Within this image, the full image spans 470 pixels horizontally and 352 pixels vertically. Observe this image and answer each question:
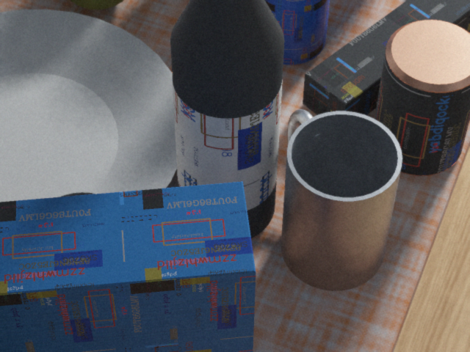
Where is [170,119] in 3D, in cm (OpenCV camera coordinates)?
(-5.2, -4.6, 95.9)

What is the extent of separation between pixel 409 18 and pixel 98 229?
450 millimetres

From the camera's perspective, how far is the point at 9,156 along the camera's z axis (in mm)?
955

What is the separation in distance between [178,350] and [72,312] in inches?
3.06

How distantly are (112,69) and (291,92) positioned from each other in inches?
6.03

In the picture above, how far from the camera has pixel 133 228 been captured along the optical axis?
2.137 feet

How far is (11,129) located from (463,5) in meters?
0.399

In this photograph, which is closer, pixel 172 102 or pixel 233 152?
pixel 233 152

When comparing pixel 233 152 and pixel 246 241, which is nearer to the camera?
pixel 246 241

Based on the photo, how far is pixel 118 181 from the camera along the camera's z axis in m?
0.936

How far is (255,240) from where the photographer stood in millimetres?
912

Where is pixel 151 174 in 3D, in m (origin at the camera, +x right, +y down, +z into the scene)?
(-0.066, -0.001, 0.928)

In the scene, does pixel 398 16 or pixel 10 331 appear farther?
pixel 398 16

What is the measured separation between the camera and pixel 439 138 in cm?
90.9

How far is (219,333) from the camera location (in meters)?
0.683

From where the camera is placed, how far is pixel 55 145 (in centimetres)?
96.3

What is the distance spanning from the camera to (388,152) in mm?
840

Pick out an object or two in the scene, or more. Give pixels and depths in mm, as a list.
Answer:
- mug (335, 225): 817 mm
